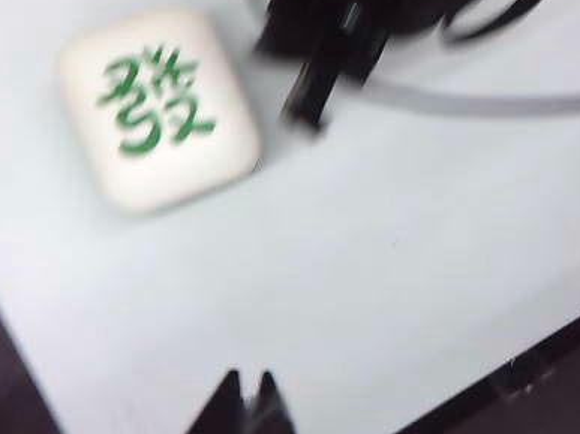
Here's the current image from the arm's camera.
Prompt: Horizontal alignment with the block requires moving which way, left or right?
Response: Left, that's it.

Prompt: Is the block still farther away than 20 inches along the line the tool tip is pointing? Answer yes or no.
Response: no

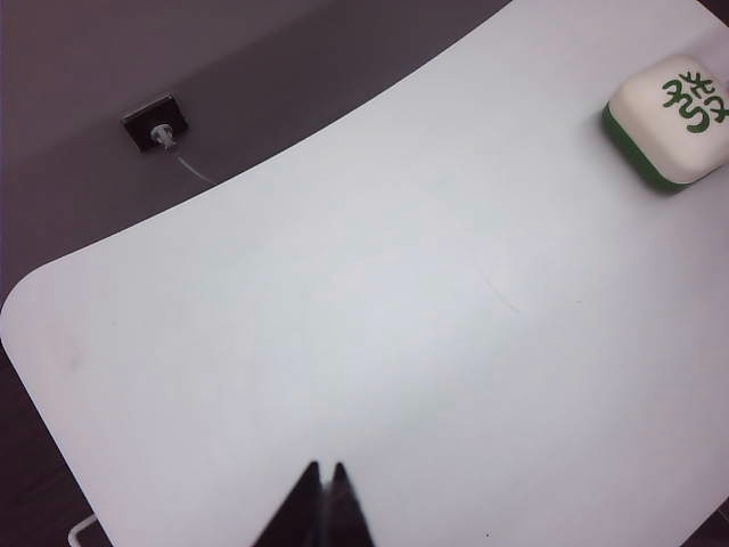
Prompt: Horizontal alignment with the foam mahjong requires moving which way, left or right?
Response: Right, that's it.

Prompt: Is the foam mahjong still farther away than 7 inches along the line the tool tip is pointing? Answer yes or no.
Response: yes

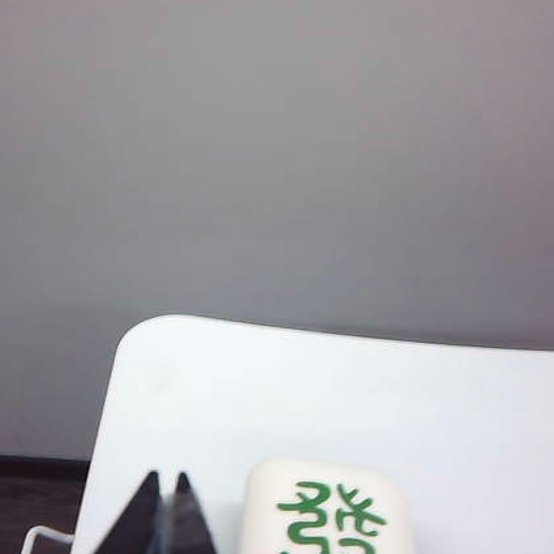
Prompt: Horizontal alignment with the foam mahjong requires moving which way, left or right?
Response: Right, that's it.

Prompt: Is the foam mahjong still farther away than 8.4 inches along the line the tool tip is pointing? Answer yes or no.
Response: no

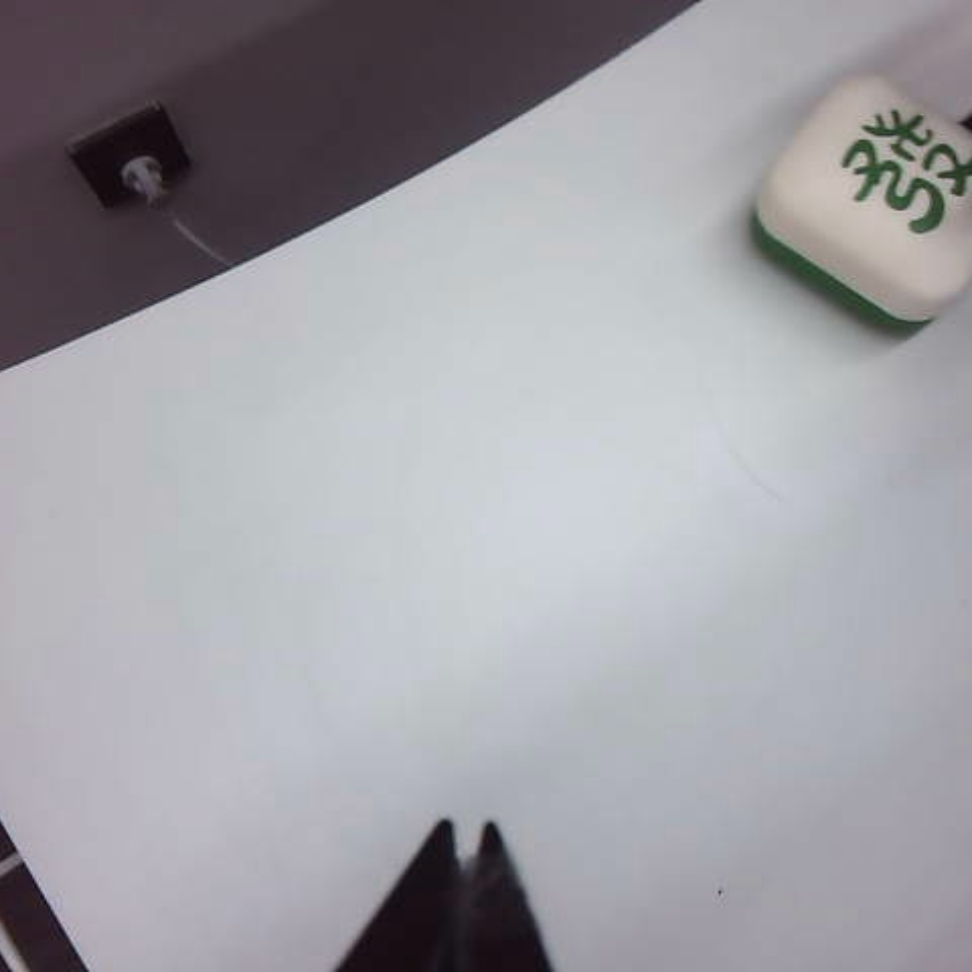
Prompt: Horizontal alignment with the foam mahjong at (889, 199) requires moving which way, left or right?
Response: Right, that's it.

Prompt: Is the foam mahjong at (889, 199) still farther away than 10 inches along the line the tool tip is pointing? Answer yes or no.
Response: yes

